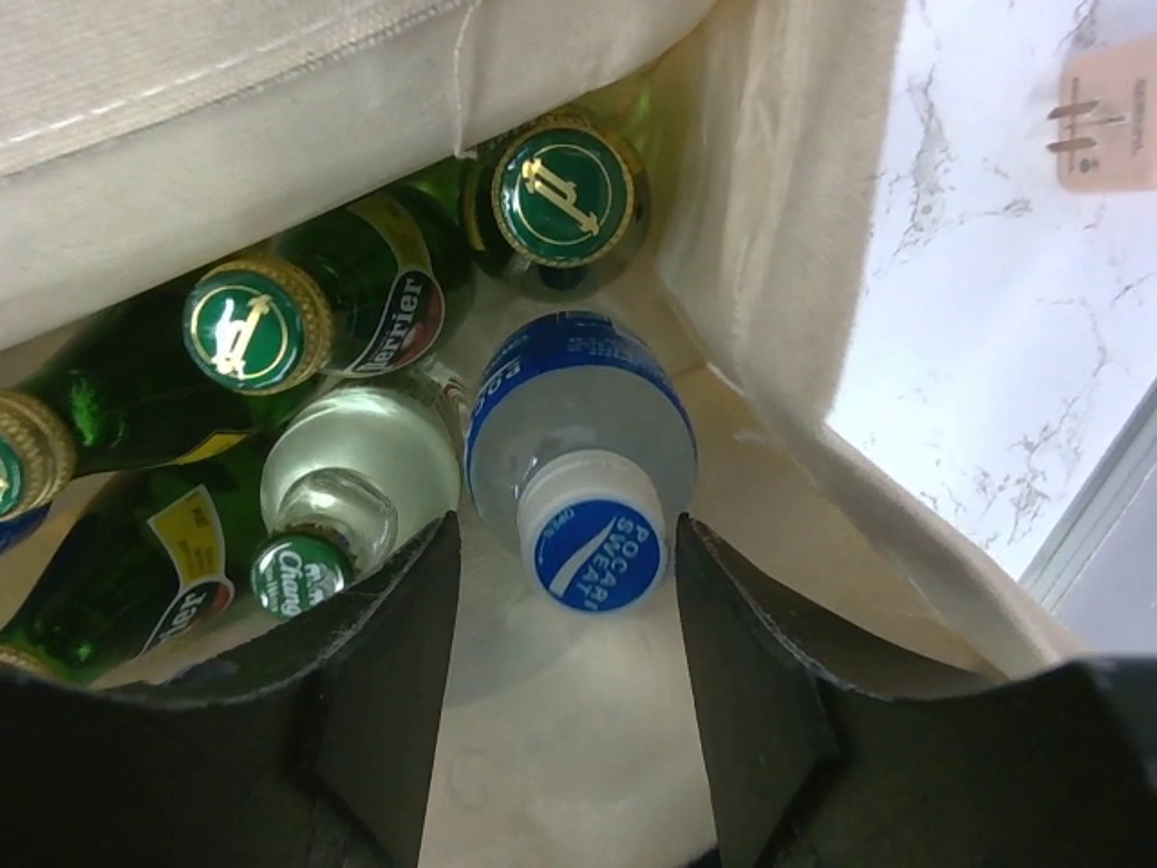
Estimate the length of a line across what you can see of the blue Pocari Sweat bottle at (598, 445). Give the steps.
Actual size ≈ 5.7 cm
Edges: (499, 540), (668, 380)
Apparent size = √((668 - 499)² + (540 - 380)²) = 233 px
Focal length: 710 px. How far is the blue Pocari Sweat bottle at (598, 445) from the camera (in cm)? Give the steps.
Depth = focal length × actual size / apparent size = 710 × 5.7 / 233 = 17.4 cm
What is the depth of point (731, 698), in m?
0.097
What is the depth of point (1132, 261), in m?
0.335
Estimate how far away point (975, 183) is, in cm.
32.1
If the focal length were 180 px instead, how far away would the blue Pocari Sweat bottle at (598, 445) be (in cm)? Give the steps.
Depth = focal length × actual size / apparent size = 180 × 5.7 / 233 = 4.4 cm
